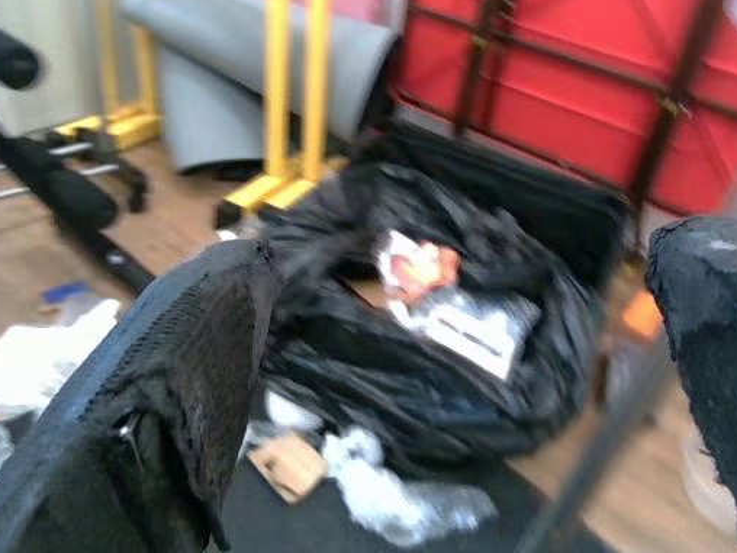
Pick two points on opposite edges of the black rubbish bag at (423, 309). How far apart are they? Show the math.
Actual size: about 50.4 cm
Edges: (390, 460), (461, 145)
Size in pixels = sqrt((461 - 390)^2 + (460 - 145)^2) = 323 px
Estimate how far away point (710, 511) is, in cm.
83.0
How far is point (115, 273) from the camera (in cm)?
104.6
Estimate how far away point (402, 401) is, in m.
0.78
